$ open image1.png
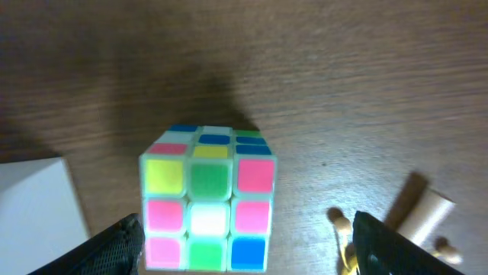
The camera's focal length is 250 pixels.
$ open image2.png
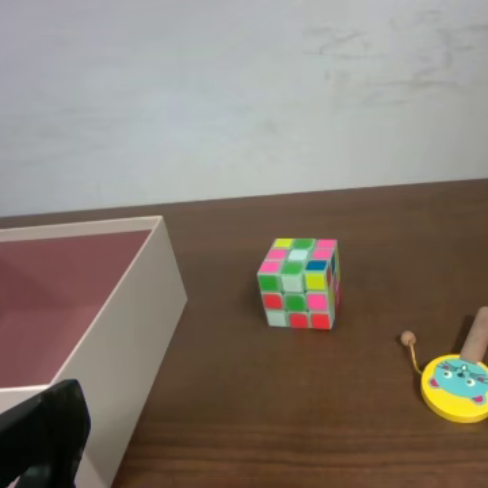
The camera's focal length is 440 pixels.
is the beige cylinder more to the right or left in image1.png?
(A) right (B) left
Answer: (A)
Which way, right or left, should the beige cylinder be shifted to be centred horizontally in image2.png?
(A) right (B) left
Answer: (B)
